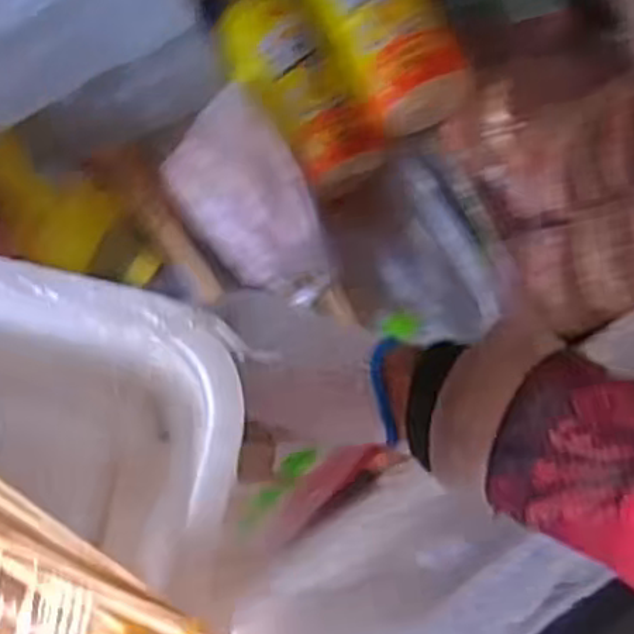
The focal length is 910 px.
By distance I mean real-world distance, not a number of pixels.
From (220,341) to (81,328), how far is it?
0.049 m

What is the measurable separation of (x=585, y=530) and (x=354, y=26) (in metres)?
0.509

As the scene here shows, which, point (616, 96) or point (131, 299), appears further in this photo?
point (616, 96)

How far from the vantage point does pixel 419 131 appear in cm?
80.1

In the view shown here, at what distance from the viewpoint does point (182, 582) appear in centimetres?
30.7

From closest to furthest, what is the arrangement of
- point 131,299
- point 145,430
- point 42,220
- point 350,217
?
point 131,299, point 145,430, point 42,220, point 350,217

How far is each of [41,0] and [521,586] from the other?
526 millimetres

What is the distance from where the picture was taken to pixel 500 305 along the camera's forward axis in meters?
0.786

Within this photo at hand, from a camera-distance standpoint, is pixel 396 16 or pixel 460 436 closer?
pixel 460 436

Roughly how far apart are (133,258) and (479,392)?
0.422 metres

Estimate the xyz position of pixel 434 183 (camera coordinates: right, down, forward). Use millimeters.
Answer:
(103, -117, 804)

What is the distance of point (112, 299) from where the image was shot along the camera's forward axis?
31.2 centimetres

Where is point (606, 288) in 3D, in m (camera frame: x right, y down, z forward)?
(0.258, -0.026, 0.821)

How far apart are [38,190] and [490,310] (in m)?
0.386

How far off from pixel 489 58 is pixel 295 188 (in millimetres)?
206

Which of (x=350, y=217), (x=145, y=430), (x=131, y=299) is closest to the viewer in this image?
(x=131, y=299)

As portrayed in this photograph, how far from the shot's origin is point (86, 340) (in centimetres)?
31.6

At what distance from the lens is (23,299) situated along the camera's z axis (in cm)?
31.2

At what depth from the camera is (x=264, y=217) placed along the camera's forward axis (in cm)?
73.0

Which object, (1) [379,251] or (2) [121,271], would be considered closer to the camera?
(2) [121,271]

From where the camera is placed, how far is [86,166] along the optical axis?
28.76 inches

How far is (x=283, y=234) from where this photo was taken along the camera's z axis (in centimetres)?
73.2

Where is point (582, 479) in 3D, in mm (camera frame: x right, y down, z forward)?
(106, 65, 369)
